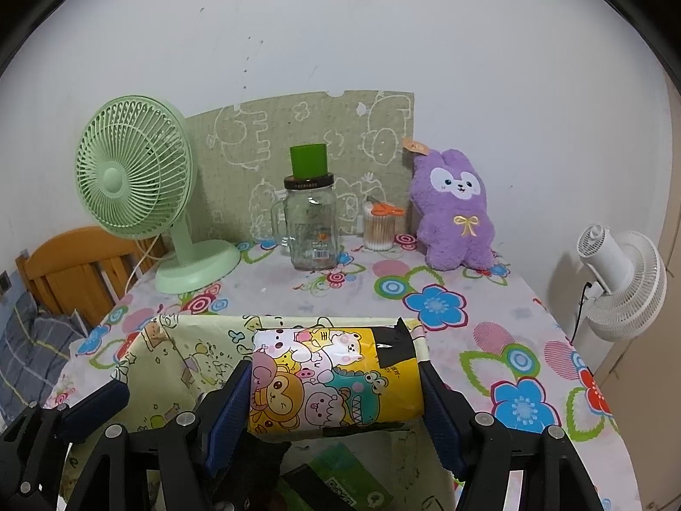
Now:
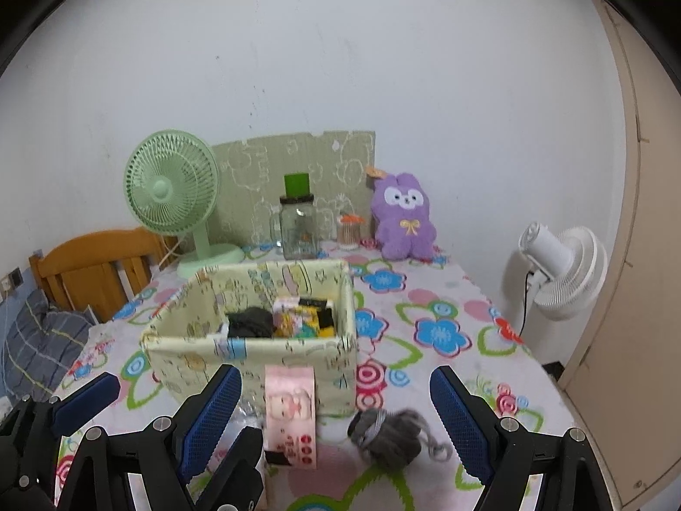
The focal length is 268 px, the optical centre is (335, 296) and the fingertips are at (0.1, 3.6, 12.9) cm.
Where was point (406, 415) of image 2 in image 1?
out of view
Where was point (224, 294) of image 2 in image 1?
[195, 359]
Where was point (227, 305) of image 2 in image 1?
[204, 374]
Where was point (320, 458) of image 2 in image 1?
out of view
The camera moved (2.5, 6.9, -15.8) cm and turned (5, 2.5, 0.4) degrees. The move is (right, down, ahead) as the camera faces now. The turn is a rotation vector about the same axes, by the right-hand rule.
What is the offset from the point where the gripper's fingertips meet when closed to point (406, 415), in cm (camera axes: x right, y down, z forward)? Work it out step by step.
Same point in image 1: out of view, so can't triangulate
Depth ≈ 20.6 cm
Right of the camera ≈ 6.0 cm
Down from the camera ≈ 10.1 cm
Offset = (right, down, depth) − fingertips = (6.0, 10.1, 20.6) − (0.1, 3.6, 12.9) = (5.9, 6.5, 7.7) cm
Between the fingers? no
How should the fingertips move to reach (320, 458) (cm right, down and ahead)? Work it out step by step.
Same point in image 1: out of view, so can't triangulate
Depth ≈ 20.2 cm
Right of the camera ≈ -1.3 cm
Down from the camera ≈ 14.1 cm
Offset = (right, down, depth) − fingertips = (-1.3, 14.1, 20.2) − (0.1, 3.6, 12.9) = (-1.4, 10.5, 7.3) cm
Between the fingers? no
